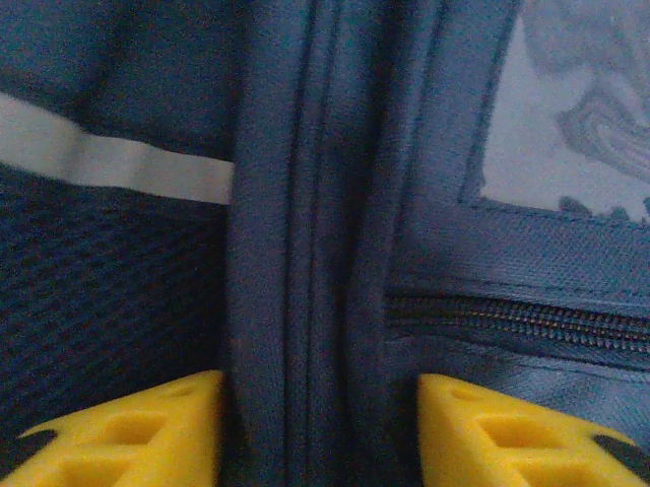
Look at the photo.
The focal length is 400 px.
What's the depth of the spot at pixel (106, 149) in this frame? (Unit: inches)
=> Approximately 3.8 inches.
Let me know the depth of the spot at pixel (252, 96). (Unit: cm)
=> It's roughly 7.8 centimetres from the lens.
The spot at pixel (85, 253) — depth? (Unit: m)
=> Its depth is about 0.093 metres.
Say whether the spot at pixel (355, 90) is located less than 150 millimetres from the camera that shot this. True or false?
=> true
